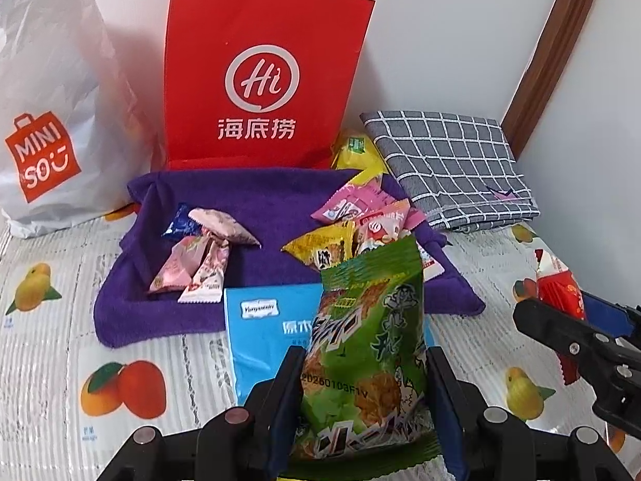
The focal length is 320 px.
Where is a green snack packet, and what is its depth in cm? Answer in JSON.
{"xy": [363, 378], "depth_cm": 9.1}
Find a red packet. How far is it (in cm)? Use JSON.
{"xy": [559, 288], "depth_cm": 13.8}
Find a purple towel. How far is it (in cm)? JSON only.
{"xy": [273, 202], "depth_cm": 38.6}
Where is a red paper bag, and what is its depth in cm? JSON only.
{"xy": [262, 61], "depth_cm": 27.5}
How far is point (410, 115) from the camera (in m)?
0.492
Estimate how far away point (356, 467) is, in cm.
9.4
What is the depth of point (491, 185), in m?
0.540
